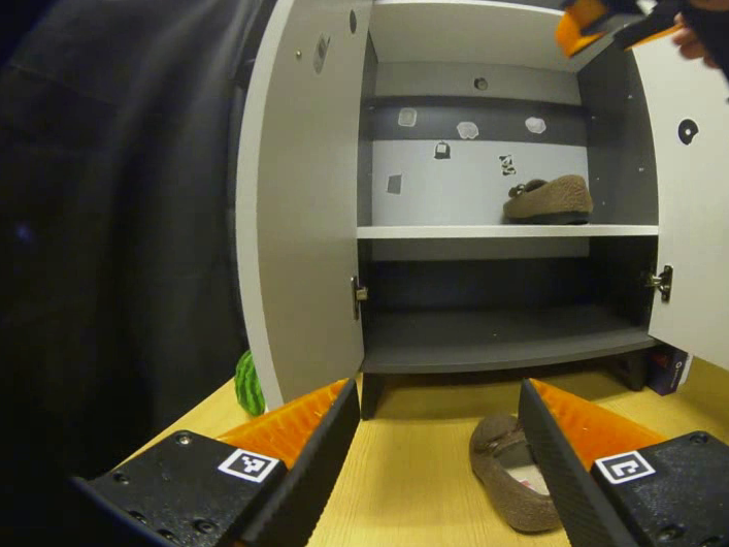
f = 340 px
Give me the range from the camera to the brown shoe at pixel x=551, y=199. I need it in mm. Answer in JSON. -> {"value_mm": 423}
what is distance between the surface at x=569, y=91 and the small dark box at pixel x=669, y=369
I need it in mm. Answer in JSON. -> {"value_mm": 697}
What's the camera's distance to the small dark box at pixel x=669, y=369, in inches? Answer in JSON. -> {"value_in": 12.9}
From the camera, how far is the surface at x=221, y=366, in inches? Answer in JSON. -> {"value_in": 28.7}
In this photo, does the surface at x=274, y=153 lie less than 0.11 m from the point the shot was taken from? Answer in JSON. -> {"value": false}
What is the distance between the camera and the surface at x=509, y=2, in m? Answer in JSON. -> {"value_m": 0.432}
